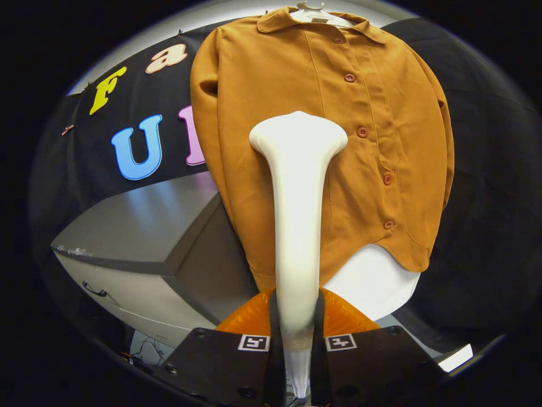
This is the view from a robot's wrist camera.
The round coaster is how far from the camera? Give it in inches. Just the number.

Not visible.

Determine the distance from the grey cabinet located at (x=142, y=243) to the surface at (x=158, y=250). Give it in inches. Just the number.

1.4

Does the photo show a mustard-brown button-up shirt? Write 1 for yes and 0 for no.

1

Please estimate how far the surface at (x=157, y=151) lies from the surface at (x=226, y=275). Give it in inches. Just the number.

30.1

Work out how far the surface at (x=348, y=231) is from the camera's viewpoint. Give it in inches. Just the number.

9.8

